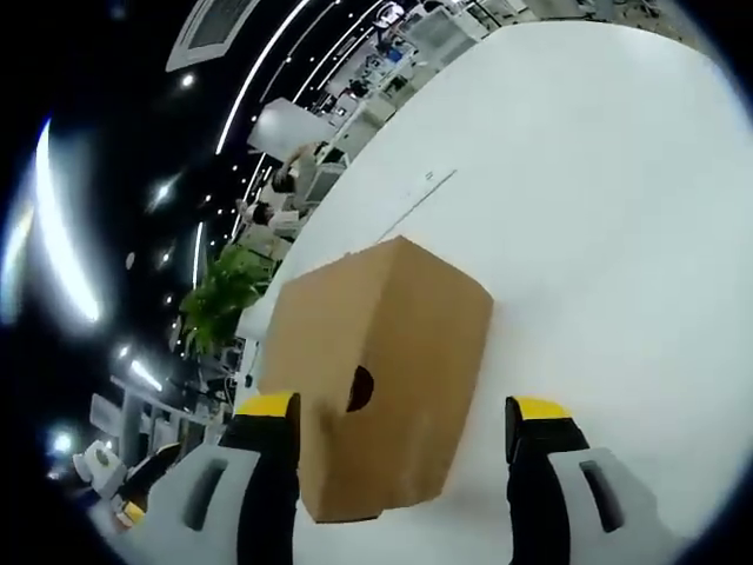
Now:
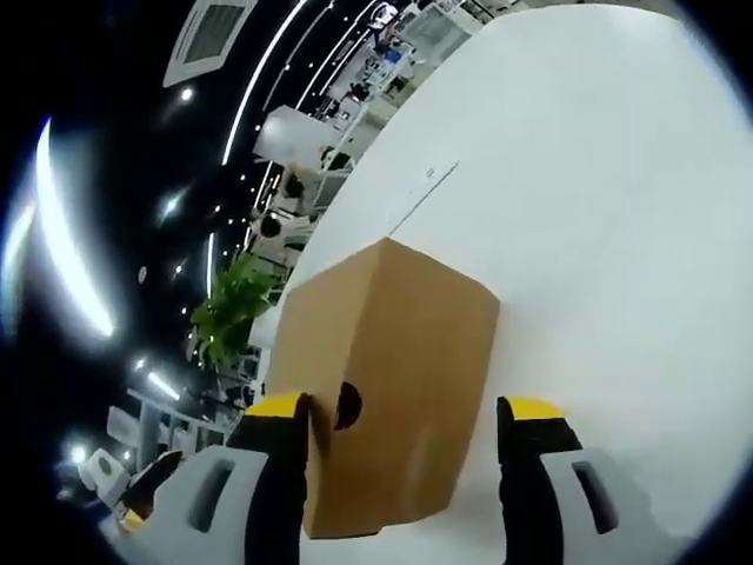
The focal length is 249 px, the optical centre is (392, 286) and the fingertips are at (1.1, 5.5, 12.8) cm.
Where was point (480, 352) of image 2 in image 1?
[474, 349]
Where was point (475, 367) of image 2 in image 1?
[469, 364]
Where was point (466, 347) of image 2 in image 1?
[462, 345]
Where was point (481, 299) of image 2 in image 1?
[478, 298]
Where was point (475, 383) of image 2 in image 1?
[469, 378]
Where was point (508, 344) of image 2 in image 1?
[500, 342]
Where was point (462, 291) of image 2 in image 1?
[463, 290]
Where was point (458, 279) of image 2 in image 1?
[460, 278]
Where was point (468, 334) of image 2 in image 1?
[465, 332]
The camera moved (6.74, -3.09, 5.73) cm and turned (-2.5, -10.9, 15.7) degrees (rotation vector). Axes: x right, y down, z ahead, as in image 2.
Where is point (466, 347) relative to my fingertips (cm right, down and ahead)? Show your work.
Match in image 1: (462, 345)
Lens distortion: small
Without the rotation = (462, 345) rotated by (2.5, 10.9, -15.7) degrees = (529, 309)
Shift in x = 529 - 466 = 63 px
Pixels from centre = 529 - 392 = 137 px
Depth = (focal length * move right - pixels from centre * move ahead) / shift = (249 * 6.74 - 137 * 5.73) / 63 = (1678.26 - 785.01) / 63 = 893.25 / 63 = 14.2 cm
Right of the camera ≈ 4.4 cm
Down from the camera ≈ 3.7 cm
From the fingertips = (right, down, depth) - fingertips = (4.4, 3.7, 14.2) - (1.1, 5.5, 12.8) = (3.3, -1.8, 1.4) cm
Between the fingers? no
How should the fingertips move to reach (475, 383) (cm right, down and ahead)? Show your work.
Match in image 1: (469, 378)
Lens distortion: too large to triangulate
Estimated depth ≈ 13.5 cm
Right of the camera ≈ 5.0 cm
Down from the camera ≈ 5.8 cm
From the fingertips = (right, down, depth) - fingertips = (5.0, 5.8, 13.5) - (1.1, 5.5, 12.8) = (3.9, 0.3, 0.7) cm
Between the fingers? maybe
